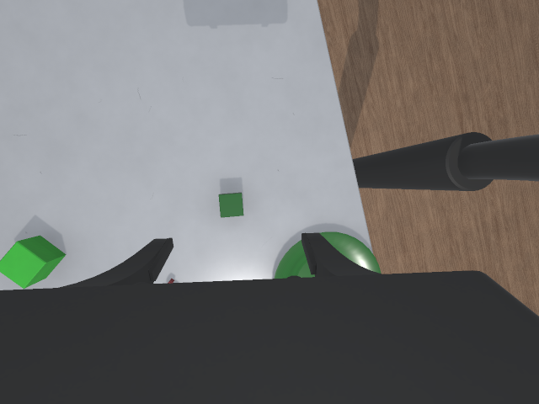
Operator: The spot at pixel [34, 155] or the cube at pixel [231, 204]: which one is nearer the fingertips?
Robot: The cube at pixel [231, 204].
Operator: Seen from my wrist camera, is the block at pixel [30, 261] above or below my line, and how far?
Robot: Down: 141 mm.
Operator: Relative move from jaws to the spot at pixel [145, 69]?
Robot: Left: 146 mm, then up: 86 mm, then forward: 338 mm.
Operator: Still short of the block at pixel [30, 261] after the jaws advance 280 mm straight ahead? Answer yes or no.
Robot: No.
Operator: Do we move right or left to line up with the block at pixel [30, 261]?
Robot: Left.
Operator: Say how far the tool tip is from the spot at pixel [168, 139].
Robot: 332 mm.
